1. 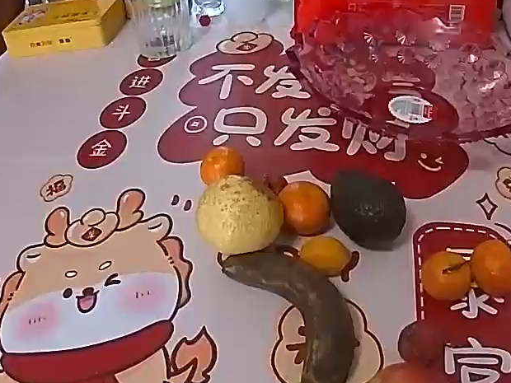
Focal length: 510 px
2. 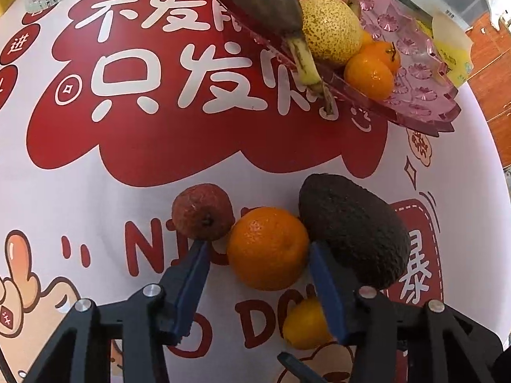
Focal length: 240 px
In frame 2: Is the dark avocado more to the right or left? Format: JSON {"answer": "right"}
